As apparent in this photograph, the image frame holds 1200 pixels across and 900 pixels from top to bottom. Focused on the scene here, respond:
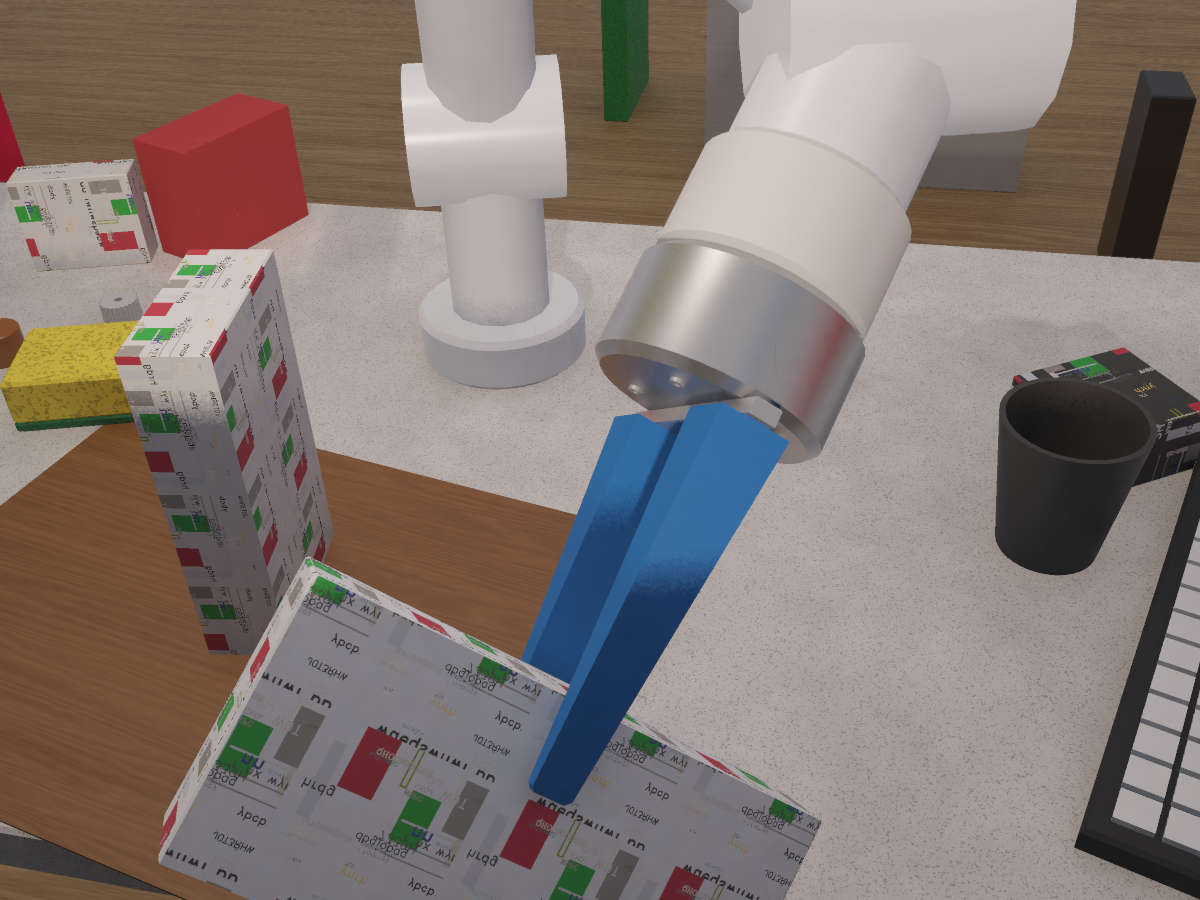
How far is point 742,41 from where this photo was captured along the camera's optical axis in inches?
17.06

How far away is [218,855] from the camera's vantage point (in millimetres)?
312

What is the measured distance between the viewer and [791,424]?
1.140 feet

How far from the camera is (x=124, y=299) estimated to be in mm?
832

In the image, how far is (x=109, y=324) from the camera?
0.762m

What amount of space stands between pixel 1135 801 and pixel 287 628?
0.349 meters

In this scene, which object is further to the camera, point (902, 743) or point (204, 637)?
point (204, 637)

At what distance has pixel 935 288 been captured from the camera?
0.840m

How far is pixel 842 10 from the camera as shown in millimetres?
361

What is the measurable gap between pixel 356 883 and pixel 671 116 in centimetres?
346.4

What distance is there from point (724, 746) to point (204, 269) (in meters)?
0.311

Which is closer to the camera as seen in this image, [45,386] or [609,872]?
[609,872]

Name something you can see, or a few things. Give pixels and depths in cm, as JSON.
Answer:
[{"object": "cup", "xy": [1059, 491], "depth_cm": 56.6}]

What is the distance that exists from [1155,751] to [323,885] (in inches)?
13.79

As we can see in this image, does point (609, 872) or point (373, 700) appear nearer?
point (373, 700)

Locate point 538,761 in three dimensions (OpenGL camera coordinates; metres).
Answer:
(-0.017, -0.086, -0.333)

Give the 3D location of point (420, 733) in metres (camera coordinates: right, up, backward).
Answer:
(-0.049, -0.077, -0.326)

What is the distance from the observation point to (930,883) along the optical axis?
1.537 ft
